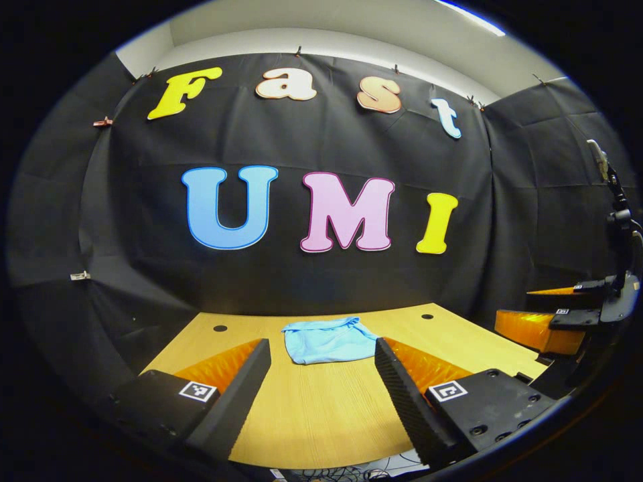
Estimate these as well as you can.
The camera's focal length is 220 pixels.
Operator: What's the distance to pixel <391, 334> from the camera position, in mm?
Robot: Somewhere near 662 mm.
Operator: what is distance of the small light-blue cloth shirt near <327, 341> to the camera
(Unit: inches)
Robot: It's 24.9 in away.
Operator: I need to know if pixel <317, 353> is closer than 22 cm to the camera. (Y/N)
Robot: N
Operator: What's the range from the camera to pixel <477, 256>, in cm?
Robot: The camera is 87.5 cm from pixel <477, 256>.
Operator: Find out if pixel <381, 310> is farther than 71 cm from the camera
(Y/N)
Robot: Y
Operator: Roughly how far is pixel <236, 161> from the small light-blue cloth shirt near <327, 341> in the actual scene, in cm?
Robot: roughly 74.6 cm
